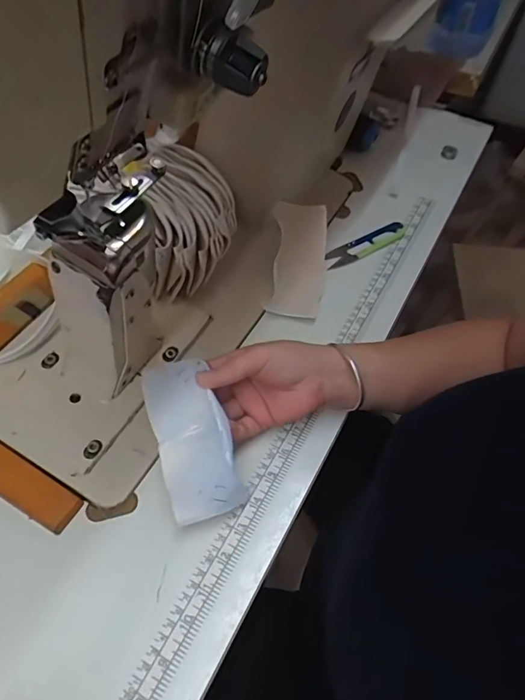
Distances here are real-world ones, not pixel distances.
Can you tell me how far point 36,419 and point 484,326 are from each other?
407 mm

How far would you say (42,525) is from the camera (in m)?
0.381

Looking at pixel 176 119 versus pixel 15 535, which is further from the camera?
pixel 15 535

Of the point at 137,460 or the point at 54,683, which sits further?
the point at 137,460

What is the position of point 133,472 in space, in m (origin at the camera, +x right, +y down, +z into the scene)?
(-0.113, 0.107, 0.414)

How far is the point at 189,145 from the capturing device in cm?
51.0

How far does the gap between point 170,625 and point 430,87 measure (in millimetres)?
873

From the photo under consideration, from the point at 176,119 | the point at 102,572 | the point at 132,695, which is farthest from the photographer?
the point at 102,572

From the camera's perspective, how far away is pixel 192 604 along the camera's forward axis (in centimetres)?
35.9

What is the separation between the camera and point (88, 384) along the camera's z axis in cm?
43.1

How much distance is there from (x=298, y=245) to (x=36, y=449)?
13.31 inches

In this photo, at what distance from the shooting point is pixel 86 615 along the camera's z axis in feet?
1.179

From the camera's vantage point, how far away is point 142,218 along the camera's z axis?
13.13 inches

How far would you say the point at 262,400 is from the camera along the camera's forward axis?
0.417 m

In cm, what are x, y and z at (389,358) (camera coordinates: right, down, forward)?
(11.1, 0.7, 41.6)

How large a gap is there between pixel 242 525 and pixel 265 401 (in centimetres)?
10.4

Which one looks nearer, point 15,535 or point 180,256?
point 15,535

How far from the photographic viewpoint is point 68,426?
41.9 centimetres

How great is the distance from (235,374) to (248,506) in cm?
11.4

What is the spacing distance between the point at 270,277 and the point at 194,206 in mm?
113

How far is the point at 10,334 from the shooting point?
18.19 inches

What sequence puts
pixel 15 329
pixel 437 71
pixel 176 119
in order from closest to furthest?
pixel 176 119, pixel 15 329, pixel 437 71

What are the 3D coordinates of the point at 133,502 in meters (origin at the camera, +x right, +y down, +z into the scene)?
(-0.110, 0.129, 0.403)
